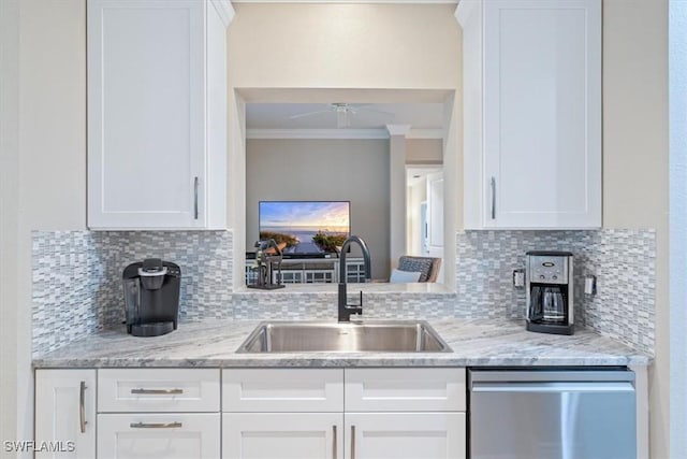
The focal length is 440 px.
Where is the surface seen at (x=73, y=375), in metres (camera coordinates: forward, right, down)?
(1.55, -0.95, 0.51)

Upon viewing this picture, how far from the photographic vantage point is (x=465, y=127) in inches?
82.0

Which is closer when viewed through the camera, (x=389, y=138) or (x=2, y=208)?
(x=2, y=208)

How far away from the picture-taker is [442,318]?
2.16m

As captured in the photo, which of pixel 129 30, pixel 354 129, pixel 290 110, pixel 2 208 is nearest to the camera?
pixel 2 208

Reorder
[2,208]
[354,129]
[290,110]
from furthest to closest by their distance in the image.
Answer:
[354,129], [290,110], [2,208]

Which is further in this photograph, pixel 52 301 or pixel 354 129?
pixel 354 129

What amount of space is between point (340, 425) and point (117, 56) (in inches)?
67.1

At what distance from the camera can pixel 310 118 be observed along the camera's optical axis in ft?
17.7

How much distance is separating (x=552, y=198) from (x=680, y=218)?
466 mm

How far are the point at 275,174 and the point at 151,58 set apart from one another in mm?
4256

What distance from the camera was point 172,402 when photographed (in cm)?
156

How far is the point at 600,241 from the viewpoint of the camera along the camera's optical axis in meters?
1.88

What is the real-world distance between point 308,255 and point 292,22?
13.1 ft

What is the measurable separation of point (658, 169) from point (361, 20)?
1.44 m

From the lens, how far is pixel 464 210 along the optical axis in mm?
2098

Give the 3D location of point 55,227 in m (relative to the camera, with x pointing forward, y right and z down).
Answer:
(1.65, -1.08, -0.01)

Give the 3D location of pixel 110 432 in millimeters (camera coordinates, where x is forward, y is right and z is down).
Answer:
(1554, -823, 715)

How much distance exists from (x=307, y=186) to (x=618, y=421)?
4.94 m

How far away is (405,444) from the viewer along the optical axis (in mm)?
1571

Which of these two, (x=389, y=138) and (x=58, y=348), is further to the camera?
(x=389, y=138)

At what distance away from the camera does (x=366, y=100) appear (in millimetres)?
2318

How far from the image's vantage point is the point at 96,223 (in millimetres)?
1838
